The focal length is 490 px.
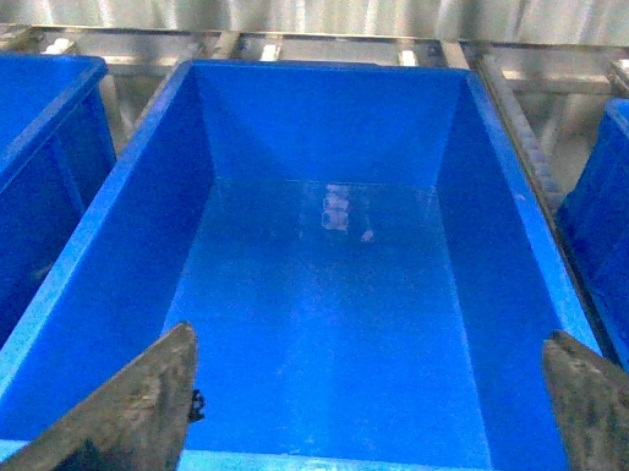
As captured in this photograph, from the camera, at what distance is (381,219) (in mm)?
646

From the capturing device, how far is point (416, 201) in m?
0.67

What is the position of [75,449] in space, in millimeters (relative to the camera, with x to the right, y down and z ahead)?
(-32, 28, 65)

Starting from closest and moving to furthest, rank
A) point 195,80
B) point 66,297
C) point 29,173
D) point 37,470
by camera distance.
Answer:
point 37,470 → point 66,297 → point 29,173 → point 195,80

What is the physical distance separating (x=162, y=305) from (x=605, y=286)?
1.480ft

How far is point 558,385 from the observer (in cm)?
9.2

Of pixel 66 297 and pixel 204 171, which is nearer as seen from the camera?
pixel 66 297

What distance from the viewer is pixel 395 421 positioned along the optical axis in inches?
16.99

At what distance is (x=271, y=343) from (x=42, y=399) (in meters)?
0.24

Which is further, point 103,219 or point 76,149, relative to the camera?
point 76,149

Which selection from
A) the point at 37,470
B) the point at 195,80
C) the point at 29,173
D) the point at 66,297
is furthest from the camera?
the point at 195,80

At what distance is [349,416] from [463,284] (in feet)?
0.63

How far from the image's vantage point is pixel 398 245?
609 millimetres

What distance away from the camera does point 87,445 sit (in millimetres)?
66

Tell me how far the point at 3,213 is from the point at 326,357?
31.5 cm

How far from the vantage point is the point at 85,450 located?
2.57 inches

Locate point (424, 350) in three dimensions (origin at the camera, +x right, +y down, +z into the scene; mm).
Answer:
(110, 115, 487)

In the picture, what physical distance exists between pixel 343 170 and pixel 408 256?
170 millimetres

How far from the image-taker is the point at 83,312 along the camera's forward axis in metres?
0.34

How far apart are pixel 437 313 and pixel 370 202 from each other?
0.668 feet

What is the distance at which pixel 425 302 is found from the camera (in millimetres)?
537

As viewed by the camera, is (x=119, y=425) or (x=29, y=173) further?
(x=29, y=173)

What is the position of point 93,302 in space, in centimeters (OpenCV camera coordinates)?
(-16.0, 4.9, 35.6)
